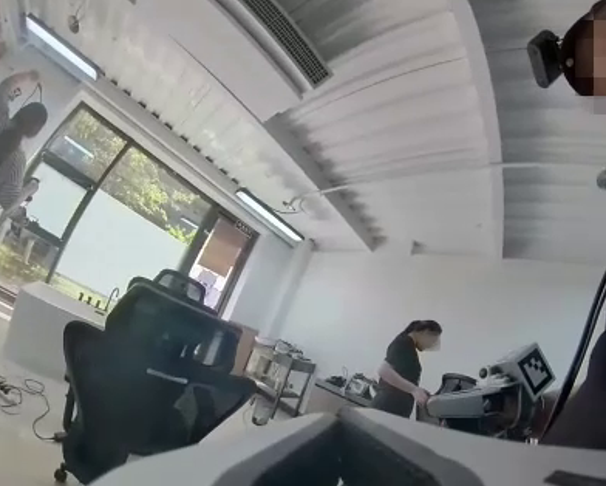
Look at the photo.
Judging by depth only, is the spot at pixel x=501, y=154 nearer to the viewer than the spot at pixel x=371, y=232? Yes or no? yes
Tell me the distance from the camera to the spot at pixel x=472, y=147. Approximately 226 cm.
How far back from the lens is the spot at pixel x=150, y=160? Depth: 475 cm.
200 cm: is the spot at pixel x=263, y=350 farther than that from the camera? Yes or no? yes
